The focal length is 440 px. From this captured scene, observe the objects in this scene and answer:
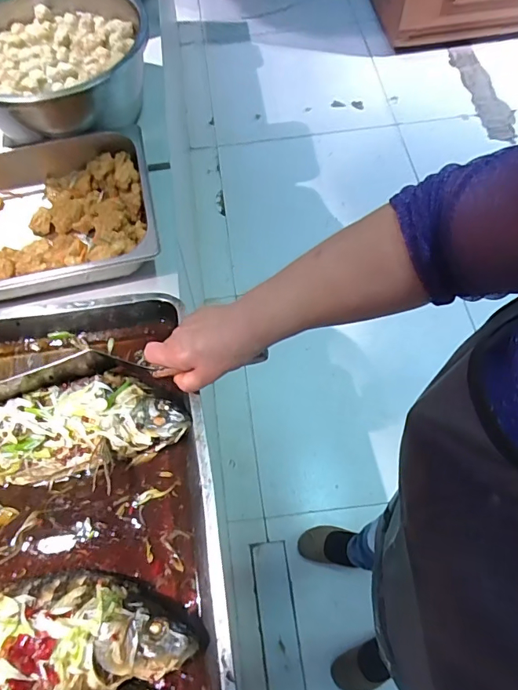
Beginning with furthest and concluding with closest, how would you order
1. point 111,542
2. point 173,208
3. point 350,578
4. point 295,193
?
1. point 295,193
2. point 173,208
3. point 350,578
4. point 111,542

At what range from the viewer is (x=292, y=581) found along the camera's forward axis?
1.175 metres

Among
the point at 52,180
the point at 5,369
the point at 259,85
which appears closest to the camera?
the point at 5,369

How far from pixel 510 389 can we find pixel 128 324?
0.480 meters

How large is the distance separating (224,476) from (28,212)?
0.860 m

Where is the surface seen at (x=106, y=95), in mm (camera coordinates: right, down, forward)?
(-232, -373, 699)

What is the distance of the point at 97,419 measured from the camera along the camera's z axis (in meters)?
0.478

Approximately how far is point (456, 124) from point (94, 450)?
2.130 metres

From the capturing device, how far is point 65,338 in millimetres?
586

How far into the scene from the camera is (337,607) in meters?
1.138

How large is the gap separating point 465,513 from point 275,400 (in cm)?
121.4

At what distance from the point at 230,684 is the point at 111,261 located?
19.58 inches

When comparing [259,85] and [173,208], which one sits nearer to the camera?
[173,208]

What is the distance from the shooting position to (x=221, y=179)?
6.129 feet

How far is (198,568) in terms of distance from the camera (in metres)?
0.455

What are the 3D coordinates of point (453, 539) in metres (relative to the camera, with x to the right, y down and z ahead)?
(0.094, 0.095, 0.211)

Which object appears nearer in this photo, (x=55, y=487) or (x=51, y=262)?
(x=55, y=487)

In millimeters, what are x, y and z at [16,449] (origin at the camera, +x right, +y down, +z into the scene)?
(-275, 119, 481)

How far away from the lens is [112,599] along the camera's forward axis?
39.8 cm

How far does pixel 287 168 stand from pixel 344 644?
1.711 metres

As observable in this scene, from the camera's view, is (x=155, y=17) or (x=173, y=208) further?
(x=173, y=208)

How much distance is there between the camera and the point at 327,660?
3.558ft

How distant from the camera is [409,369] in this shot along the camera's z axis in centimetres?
140.9
